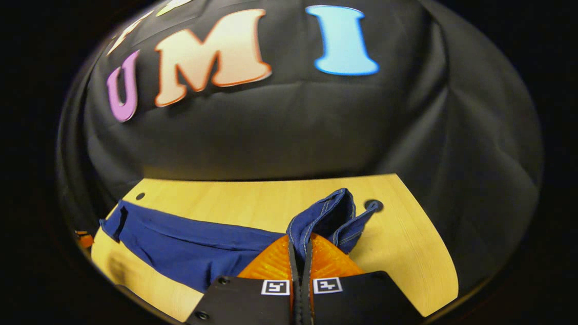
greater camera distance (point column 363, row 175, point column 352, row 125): point column 363, row 175
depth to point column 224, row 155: 48.7 centimeters
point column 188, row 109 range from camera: 39.6 centimeters
